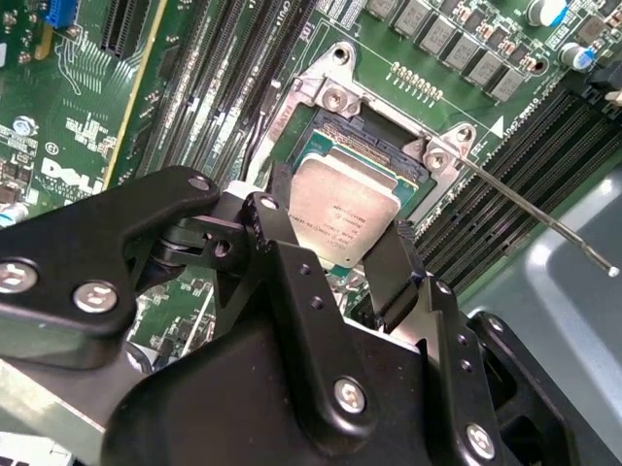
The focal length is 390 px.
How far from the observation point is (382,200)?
0.470ft

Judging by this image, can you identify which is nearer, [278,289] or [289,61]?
[278,289]

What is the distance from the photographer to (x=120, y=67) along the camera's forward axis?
0.445ft

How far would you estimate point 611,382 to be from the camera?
0.127 m

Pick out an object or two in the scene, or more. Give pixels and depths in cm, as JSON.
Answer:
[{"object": "cpu", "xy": [346, 219], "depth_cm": 14.8}, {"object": "thin locking lever", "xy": [544, 219], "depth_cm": 10.8}]

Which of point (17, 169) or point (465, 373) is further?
point (17, 169)

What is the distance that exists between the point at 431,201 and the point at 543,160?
0.045 meters

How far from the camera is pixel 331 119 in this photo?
142 mm

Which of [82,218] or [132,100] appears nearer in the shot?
[82,218]

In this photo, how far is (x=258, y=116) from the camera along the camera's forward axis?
0.143m

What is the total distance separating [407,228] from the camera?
0.149m

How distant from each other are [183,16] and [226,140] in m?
0.044

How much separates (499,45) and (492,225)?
7.5cm

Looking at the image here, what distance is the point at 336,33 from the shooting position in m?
0.128

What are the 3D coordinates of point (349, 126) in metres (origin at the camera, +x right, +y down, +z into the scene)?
(0.015, -0.039, 0.143)

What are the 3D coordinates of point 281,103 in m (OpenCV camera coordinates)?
(-0.010, -0.047, 0.141)

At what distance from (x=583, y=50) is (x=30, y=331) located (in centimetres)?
16.4

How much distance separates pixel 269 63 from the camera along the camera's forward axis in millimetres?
133
